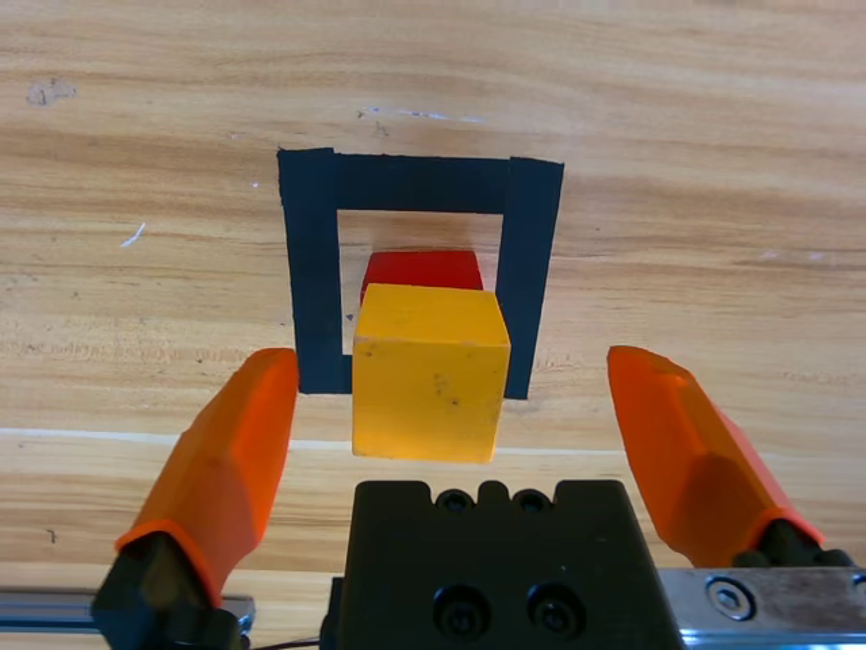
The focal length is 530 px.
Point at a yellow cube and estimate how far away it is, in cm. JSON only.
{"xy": [430, 351], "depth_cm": 13.5}
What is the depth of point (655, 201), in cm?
19.6
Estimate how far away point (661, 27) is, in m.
0.170
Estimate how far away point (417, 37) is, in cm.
17.1
